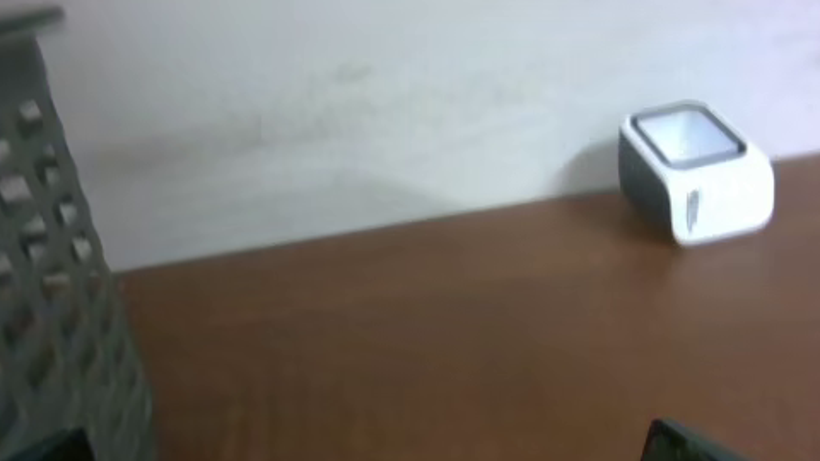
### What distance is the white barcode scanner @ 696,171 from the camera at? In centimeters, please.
I'd say 46.1 cm.

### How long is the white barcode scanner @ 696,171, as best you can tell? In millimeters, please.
Approximately 148 mm.

